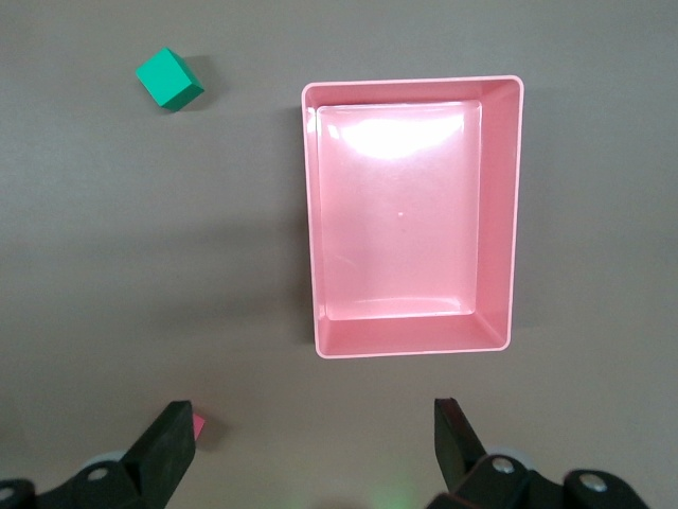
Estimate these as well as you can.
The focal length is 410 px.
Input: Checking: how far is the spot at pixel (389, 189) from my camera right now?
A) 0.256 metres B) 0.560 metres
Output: B)
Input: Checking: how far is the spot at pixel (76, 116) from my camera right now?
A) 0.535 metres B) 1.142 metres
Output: A)
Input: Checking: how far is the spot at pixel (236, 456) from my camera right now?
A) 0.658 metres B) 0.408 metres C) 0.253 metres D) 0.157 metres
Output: A)
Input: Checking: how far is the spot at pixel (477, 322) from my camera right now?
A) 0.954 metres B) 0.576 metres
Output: B)
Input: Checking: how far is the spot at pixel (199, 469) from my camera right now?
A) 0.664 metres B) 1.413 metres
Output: A)
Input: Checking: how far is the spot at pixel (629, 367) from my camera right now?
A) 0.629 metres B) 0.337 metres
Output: A)
